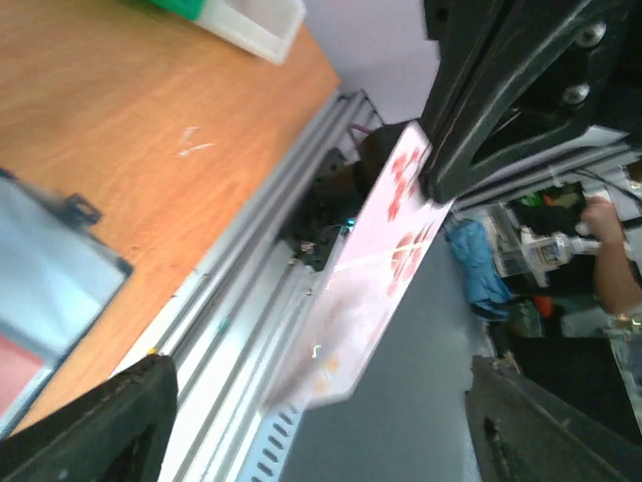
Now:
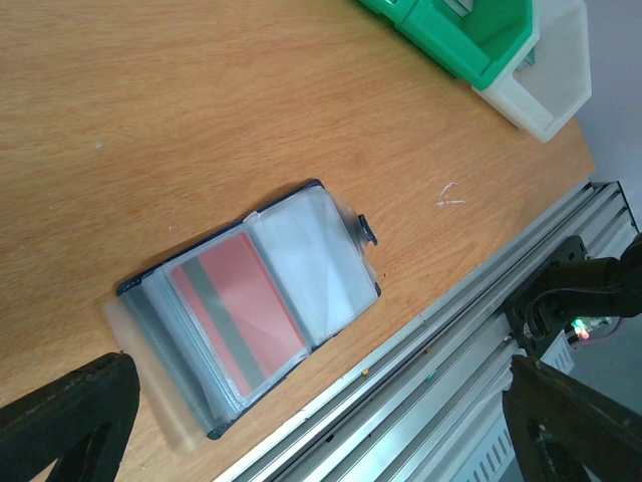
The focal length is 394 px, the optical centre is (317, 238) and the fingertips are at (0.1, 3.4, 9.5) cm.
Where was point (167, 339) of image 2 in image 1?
out of view
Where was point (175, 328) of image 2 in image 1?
out of view
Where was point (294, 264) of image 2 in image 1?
out of view
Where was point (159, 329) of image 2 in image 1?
out of view
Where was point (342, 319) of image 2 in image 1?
[87, 316]
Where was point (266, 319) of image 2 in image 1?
out of view
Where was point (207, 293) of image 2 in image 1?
out of view
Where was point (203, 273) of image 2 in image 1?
out of view
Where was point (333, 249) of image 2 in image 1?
[45, 244]
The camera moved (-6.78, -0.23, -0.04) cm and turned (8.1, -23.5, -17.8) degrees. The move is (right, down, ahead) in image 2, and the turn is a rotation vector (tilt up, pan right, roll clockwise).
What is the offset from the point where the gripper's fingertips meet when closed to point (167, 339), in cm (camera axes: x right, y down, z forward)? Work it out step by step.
Match in image 1: out of view, so can't triangulate
Depth ≈ 21.3 cm
Right of the camera = (x - centre x) * depth / focal length = (167 - 317) * 21.3 / 394 = -8.1 cm
Down from the camera = (y - centre y) * depth / focal length = (339 - 238) * 21.3 / 394 = 5.5 cm
From the fingertips = (right, down, depth) - fingertips = (-8.1, 5.5, 21.3) - (0.1, 3.4, 9.5) = (-8.2, 2.1, 11.8) cm
Between the fingers? no
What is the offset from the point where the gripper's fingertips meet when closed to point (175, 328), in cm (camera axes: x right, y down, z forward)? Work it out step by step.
Match in image 1: out of view, so can't triangulate
Depth ≈ 21.4 cm
Right of the camera = (x - centre x) * depth / focal length = (175 - 317) * 21.4 / 394 = -7.7 cm
Down from the camera = (y - centre y) * depth / focal length = (328 - 238) * 21.4 / 394 = 4.9 cm
From the fingertips = (right, down, depth) - fingertips = (-7.7, 4.9, 21.4) - (0.1, 3.4, 9.5) = (-7.8, 1.5, 11.9) cm
Between the fingers? no
